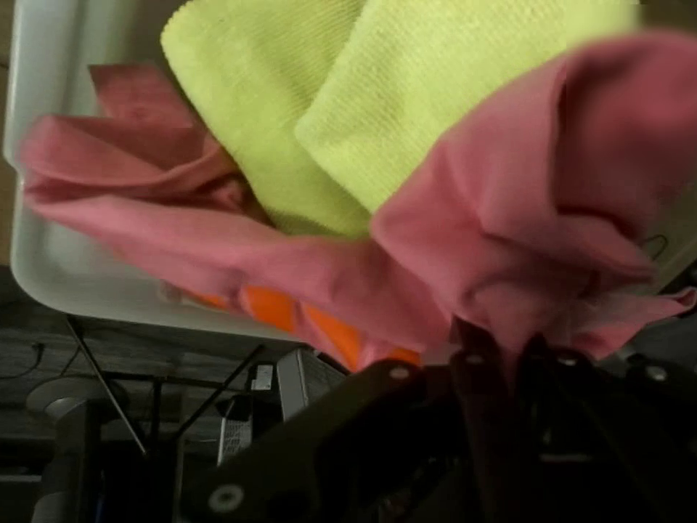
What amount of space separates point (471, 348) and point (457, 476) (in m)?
0.046

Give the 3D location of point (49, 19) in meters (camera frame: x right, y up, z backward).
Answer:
(-0.114, 0.093, -0.217)

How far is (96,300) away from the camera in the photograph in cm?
31.2

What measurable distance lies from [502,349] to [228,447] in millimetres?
2582

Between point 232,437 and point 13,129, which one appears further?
point 232,437

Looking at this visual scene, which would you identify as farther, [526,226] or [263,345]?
[263,345]

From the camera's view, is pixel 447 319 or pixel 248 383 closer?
pixel 447 319

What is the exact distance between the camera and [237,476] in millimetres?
90

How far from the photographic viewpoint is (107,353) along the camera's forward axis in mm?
2044

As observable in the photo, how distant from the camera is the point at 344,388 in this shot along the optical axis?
0.115 m

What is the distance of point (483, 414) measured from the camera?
3.79 inches

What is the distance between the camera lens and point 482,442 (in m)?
0.088

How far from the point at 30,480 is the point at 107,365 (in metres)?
0.588

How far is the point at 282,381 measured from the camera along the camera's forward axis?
217.7 centimetres

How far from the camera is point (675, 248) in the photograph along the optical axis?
1023 millimetres

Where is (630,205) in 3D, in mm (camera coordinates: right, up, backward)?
(72, 14, -131)

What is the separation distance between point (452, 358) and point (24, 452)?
264.6 cm

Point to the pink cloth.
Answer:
(479, 211)
